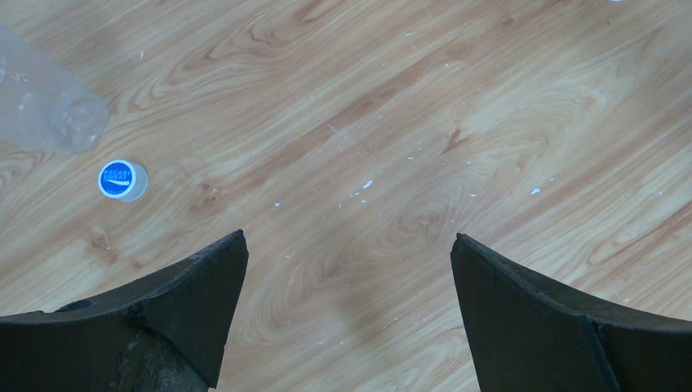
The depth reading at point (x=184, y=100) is 11.2 in.
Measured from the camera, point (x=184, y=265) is 4.2 in away.
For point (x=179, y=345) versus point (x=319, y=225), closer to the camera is point (x=179, y=345).
